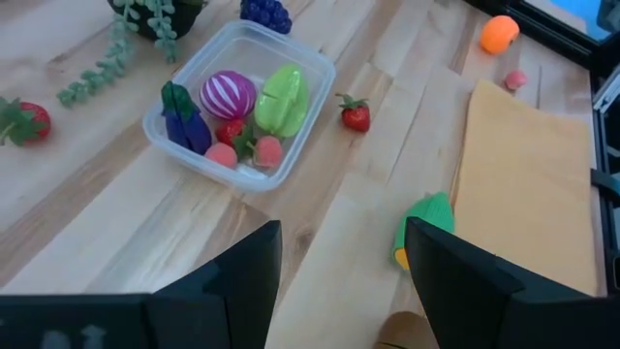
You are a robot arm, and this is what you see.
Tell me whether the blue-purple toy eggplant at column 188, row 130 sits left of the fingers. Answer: Yep.
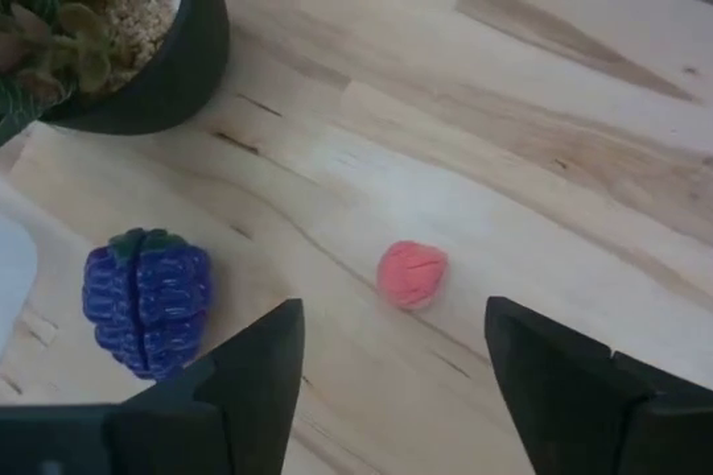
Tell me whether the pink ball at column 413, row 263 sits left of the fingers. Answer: Nope.
